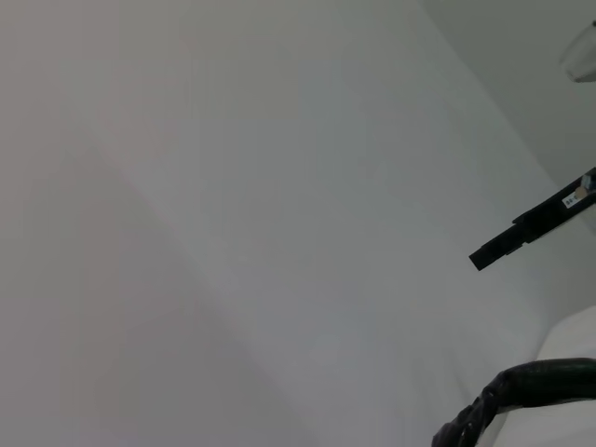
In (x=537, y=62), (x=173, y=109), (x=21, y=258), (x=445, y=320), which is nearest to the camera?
(x=21, y=258)

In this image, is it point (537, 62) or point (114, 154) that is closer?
point (114, 154)

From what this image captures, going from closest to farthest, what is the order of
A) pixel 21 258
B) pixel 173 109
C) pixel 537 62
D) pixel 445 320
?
1. pixel 21 258
2. pixel 173 109
3. pixel 445 320
4. pixel 537 62

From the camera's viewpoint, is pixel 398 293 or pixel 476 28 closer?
pixel 398 293

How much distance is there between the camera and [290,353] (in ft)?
1.438

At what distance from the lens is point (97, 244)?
0.381m

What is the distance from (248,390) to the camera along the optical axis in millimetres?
408

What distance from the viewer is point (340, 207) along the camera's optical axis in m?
0.521

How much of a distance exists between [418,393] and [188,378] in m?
0.217

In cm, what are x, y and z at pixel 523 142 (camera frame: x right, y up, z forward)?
(29.3, 10.6, 72.3)

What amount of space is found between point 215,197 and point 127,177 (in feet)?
0.230

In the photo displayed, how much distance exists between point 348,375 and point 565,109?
45.4 centimetres

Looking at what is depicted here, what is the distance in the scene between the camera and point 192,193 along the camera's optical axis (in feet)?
1.431

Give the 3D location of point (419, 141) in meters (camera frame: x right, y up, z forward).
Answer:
(0.138, 0.092, 0.615)

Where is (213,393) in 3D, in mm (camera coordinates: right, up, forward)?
(-54, -115, 392)

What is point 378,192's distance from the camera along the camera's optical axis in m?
0.555

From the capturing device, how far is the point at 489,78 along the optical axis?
70.6 cm

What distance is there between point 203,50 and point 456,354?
1.185ft

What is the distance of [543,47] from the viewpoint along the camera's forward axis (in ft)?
2.236

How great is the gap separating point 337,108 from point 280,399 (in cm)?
28.6

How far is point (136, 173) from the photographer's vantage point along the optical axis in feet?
1.361

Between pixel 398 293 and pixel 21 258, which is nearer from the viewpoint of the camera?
pixel 21 258

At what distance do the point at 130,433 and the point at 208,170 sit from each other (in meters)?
0.201
